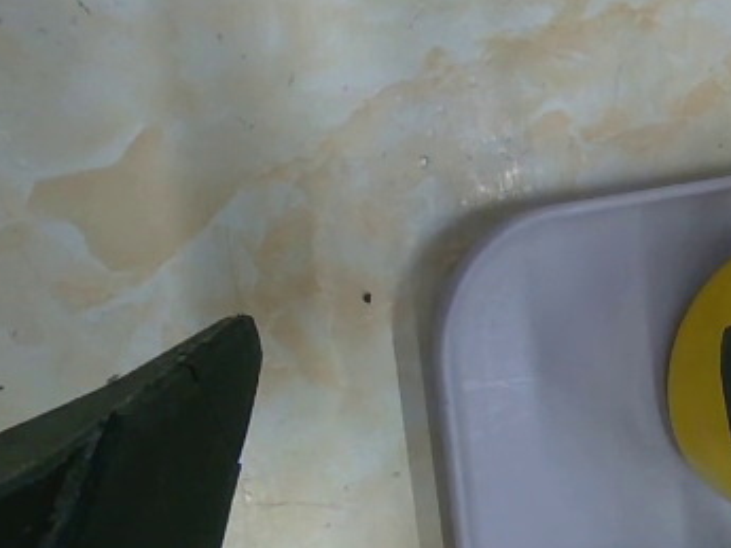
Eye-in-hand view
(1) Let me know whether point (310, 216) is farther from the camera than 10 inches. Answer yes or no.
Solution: No
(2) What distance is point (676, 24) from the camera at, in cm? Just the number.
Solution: 22.1
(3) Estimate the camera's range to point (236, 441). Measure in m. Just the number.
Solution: 0.145
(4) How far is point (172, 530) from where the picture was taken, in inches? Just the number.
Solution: 4.6
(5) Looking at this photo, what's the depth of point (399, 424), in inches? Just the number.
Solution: 8.6
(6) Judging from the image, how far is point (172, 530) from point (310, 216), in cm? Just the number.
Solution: 10.0
